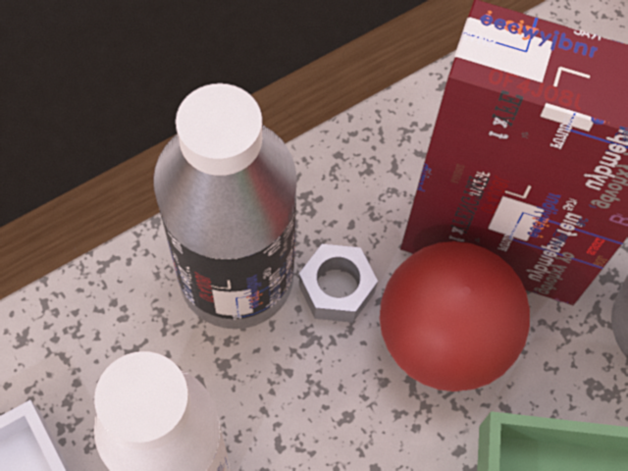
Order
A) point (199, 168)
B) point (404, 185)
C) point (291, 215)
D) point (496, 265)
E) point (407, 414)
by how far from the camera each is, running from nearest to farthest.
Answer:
point (199, 168), point (291, 215), point (496, 265), point (407, 414), point (404, 185)

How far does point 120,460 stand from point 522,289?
0.622 ft

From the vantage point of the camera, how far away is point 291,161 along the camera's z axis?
405mm

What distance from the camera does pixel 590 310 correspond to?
49.8 centimetres

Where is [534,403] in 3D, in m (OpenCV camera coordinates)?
(0.103, 0.079, 0.479)

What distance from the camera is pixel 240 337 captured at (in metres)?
0.487

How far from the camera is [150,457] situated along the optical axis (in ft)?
1.140

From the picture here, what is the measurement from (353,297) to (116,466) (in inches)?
6.18

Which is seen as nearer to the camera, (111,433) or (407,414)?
(111,433)

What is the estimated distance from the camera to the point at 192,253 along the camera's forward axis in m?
0.409

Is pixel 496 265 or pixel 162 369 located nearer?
pixel 162 369

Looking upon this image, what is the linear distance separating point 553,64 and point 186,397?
0.564ft

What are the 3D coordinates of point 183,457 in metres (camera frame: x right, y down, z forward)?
(-0.045, 0.077, 0.356)

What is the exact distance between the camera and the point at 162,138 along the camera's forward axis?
47.19 inches

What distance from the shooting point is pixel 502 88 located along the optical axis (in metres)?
0.358

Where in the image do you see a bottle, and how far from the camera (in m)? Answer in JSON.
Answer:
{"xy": [229, 208], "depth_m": 0.381}

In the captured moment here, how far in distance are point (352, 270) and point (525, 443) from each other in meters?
0.113

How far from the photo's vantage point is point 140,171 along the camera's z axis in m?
1.188
